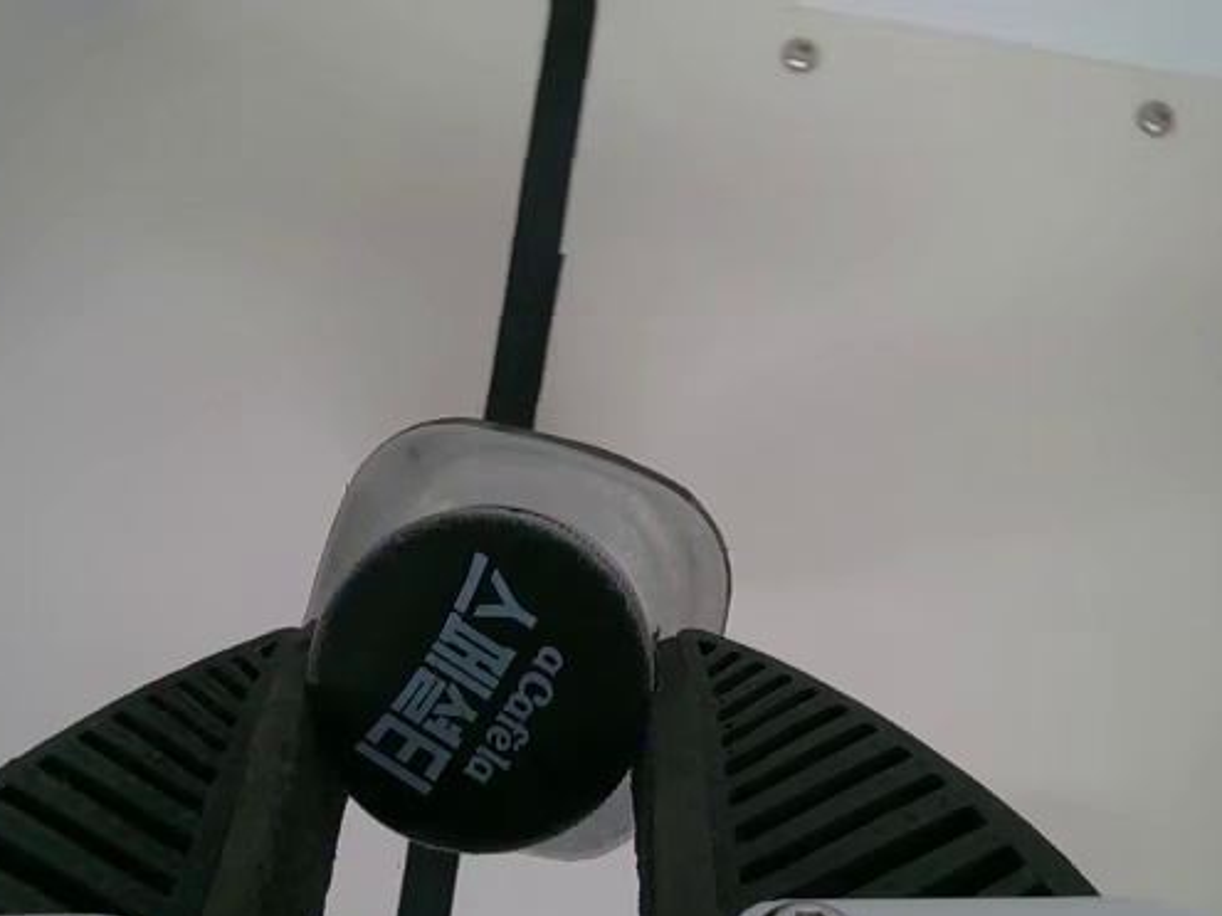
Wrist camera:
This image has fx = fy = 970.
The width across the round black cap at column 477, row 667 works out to 3.8 cm.
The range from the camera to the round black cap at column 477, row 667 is 10.7 cm.
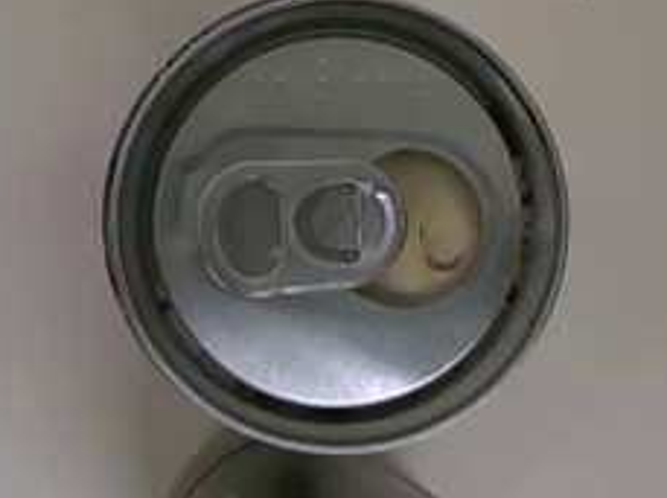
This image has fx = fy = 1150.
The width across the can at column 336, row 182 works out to 5.4 cm.
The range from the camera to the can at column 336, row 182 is 13.4 cm.
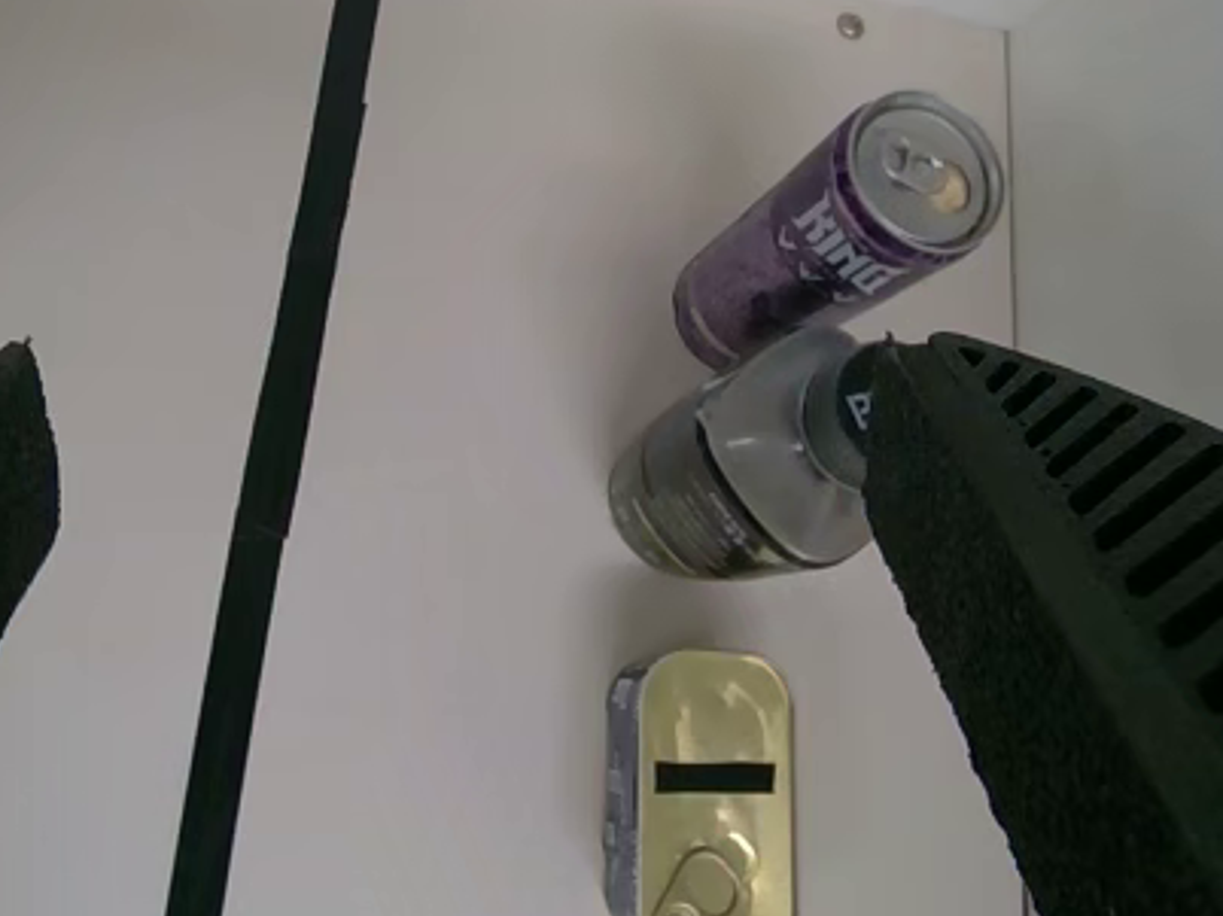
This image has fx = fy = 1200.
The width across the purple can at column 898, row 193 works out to 5.1 cm.
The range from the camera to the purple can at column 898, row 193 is 36.3 cm.
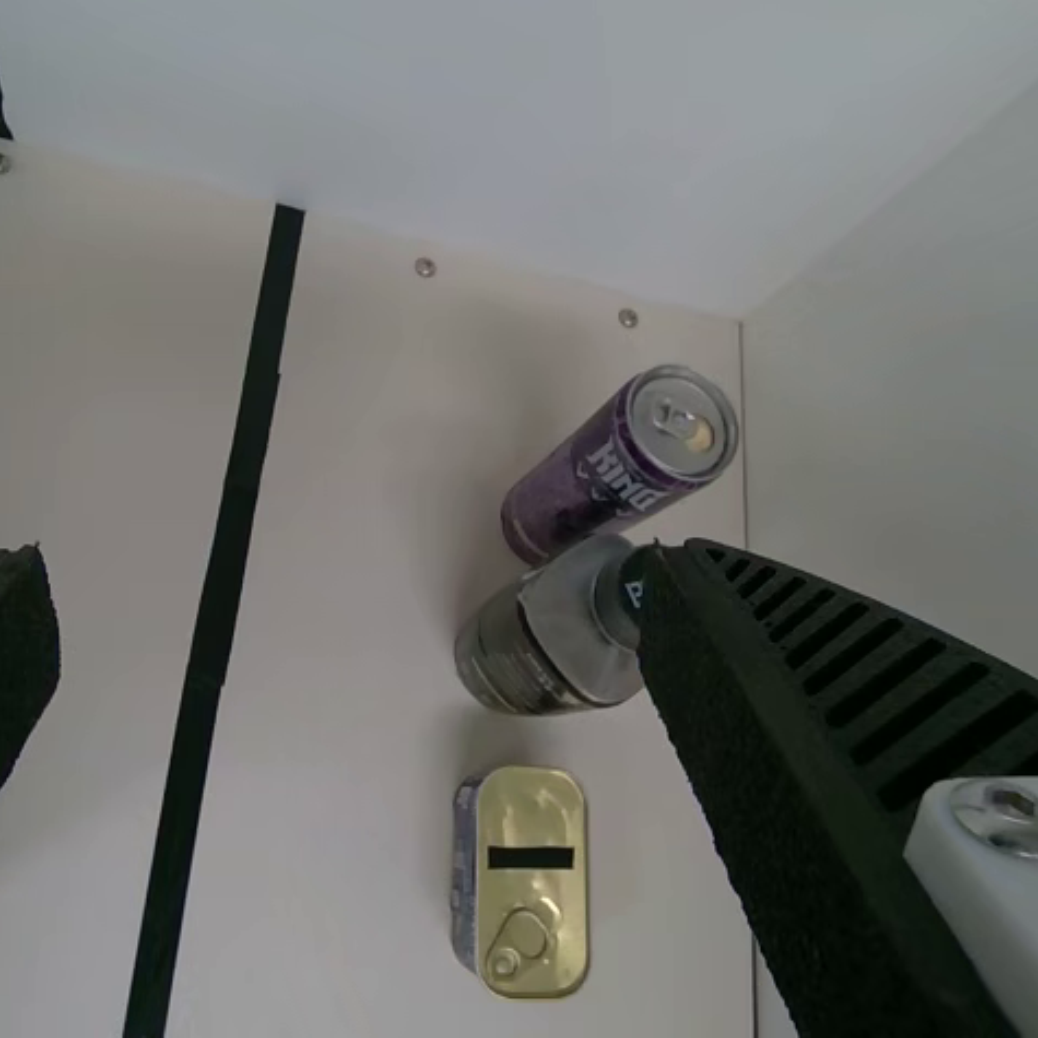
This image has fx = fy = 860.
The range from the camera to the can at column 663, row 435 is 36.3 cm.
